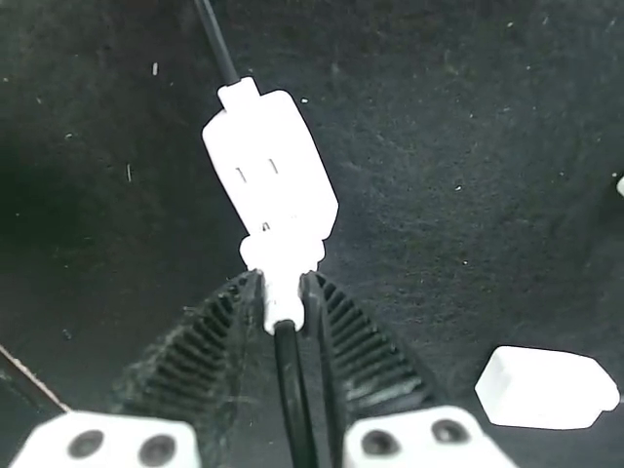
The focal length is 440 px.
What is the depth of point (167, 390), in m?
0.086
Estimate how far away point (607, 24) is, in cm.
12.5
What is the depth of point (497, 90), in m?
0.137
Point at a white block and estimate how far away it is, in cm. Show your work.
Location: (527, 387)
Opposite edges: (544, 427), (551, 351)
Apparent span = √((551 − 544)² + (427 − 351)²) = 76 px
Actual span ≈ 3.3 cm
Distance = focal length × actual span / apparent span = 440 × 3.3 / 76 = 19.1 cm
